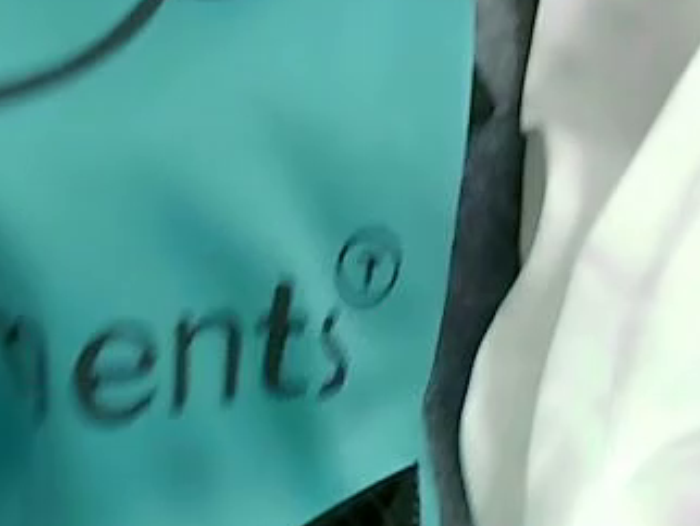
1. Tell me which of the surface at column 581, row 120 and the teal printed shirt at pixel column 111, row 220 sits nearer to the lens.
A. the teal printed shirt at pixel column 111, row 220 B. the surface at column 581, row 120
A
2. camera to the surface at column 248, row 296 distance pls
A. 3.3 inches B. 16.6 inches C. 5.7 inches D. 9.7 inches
C
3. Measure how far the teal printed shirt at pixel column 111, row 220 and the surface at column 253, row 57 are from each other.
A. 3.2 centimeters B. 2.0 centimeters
A
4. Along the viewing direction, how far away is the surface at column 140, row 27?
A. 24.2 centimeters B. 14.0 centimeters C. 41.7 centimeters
B
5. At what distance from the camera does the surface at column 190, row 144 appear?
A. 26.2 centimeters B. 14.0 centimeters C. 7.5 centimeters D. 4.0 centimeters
B
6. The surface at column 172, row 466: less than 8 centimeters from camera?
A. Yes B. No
B
